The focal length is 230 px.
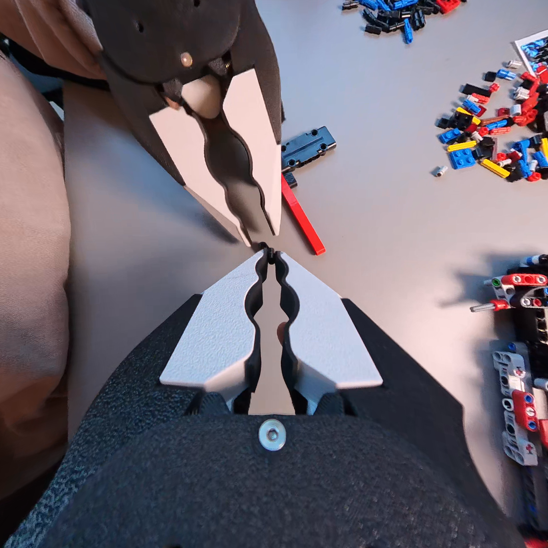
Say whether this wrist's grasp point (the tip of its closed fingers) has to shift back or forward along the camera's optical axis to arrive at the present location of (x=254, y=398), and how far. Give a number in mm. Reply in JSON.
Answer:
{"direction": "forward", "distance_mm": 30}

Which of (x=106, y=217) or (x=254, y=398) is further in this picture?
(x=106, y=217)

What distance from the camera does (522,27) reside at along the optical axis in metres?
0.223

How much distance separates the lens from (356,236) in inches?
7.85

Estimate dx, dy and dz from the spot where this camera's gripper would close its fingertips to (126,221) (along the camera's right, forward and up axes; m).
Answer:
(-0.136, 0.059, 0.034)

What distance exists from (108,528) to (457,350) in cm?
22.4

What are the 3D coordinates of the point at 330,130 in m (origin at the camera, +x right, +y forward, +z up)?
(0.054, 0.217, 0.136)

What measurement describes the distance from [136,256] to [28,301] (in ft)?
0.247

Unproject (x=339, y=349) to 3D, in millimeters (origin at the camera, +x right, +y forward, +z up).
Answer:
(21, 73, -24)

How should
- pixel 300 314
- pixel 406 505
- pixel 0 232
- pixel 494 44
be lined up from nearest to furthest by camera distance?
pixel 406 505
pixel 300 314
pixel 0 232
pixel 494 44

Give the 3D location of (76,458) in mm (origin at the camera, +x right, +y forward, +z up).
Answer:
(-42, 49, -39)

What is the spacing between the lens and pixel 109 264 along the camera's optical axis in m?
0.206

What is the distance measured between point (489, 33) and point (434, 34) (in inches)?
2.04

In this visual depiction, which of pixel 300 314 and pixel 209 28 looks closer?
pixel 300 314

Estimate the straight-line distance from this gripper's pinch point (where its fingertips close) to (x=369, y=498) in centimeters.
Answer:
12.5

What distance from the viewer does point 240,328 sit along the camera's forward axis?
0.264 feet

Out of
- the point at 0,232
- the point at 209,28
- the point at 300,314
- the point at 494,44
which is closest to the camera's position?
the point at 300,314

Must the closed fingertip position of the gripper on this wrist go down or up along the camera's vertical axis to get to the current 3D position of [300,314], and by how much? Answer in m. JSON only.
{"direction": "down", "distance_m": 0.030}

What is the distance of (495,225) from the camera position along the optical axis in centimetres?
19.5

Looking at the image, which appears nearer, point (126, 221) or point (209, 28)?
point (209, 28)

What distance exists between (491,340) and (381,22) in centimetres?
30.9

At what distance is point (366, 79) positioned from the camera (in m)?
0.223

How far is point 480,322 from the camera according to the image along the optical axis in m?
0.183

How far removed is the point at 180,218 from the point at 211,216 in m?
0.029

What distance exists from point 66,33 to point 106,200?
0.401 ft

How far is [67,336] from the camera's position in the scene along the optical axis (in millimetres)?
184

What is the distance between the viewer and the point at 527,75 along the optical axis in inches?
8.31
